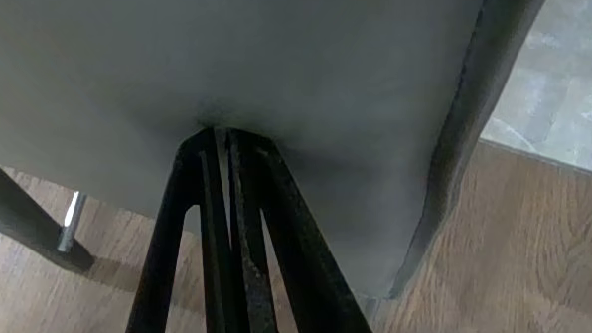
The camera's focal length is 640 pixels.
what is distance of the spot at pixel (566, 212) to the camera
76.1 cm
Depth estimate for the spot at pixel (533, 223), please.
75.9 cm
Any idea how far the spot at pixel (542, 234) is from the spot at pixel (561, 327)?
10.0 cm
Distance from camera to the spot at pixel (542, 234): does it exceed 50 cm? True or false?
true
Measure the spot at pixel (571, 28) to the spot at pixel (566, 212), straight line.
22.6 cm
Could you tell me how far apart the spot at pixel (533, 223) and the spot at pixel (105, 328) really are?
51.0 cm
